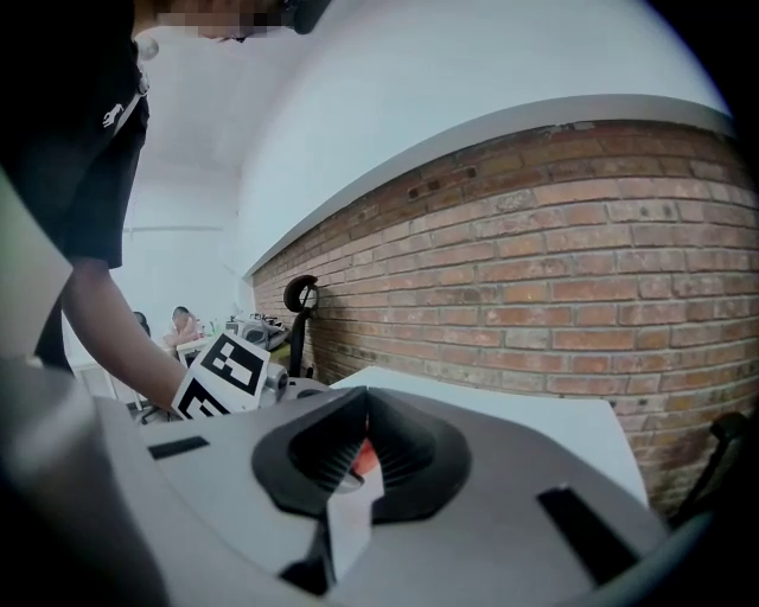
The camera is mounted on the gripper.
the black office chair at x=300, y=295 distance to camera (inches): 33.2
